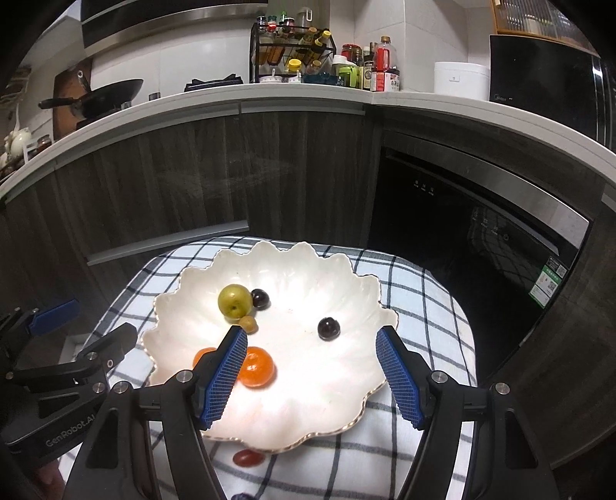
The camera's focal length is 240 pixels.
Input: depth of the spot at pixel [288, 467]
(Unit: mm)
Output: 166mm.
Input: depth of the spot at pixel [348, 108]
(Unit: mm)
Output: 571mm.
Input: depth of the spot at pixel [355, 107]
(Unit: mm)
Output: 575mm.
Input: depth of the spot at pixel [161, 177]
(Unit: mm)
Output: 506mm.
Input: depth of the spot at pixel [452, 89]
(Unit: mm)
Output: 505mm.
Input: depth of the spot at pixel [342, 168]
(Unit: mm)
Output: 680mm.
